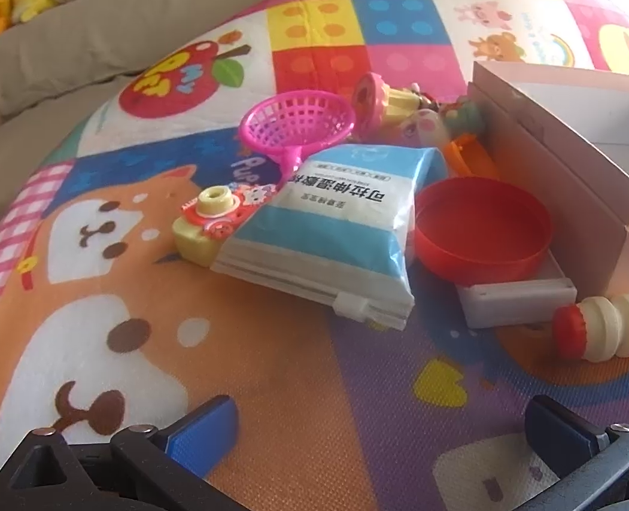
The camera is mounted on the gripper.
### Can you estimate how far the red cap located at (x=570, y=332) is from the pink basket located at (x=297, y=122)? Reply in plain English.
About 25.1cm, straight-line.

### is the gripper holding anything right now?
No, the jaws are open with nothing held between them.

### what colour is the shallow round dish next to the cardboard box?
Red

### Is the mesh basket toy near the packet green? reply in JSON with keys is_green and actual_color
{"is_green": false, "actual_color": "pink"}

